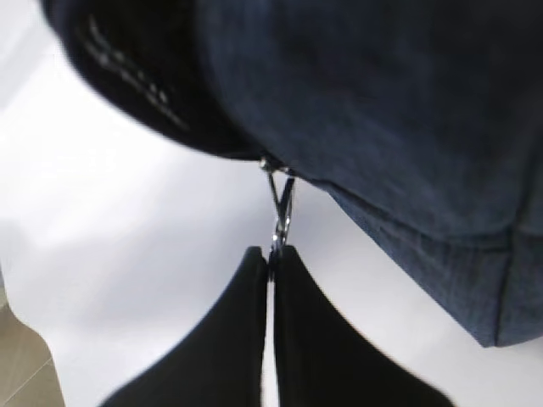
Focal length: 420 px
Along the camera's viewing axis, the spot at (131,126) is 300 mm out.
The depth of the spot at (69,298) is 279 mm.
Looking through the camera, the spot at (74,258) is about 287 mm away.
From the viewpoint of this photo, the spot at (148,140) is 286 mm away.
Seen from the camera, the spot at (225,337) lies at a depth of 75 mm.
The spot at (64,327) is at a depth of 273 mm.
